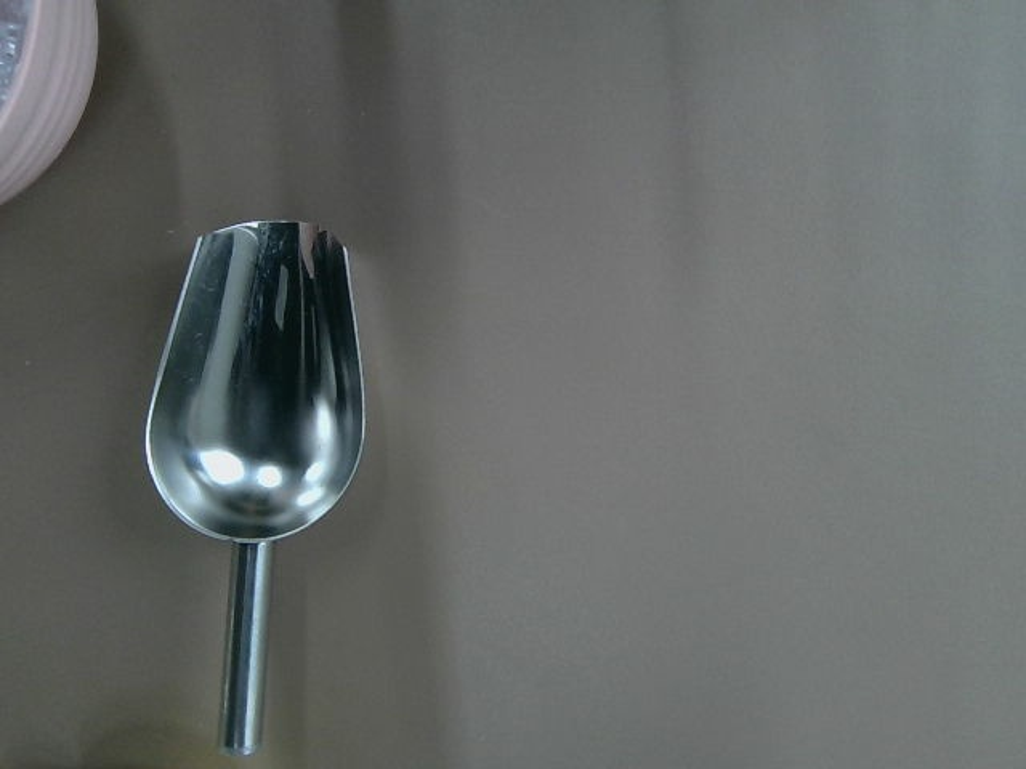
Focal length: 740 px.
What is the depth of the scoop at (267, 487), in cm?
33.2
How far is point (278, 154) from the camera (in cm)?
35.8
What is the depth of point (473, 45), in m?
0.351
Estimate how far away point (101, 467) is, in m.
0.376
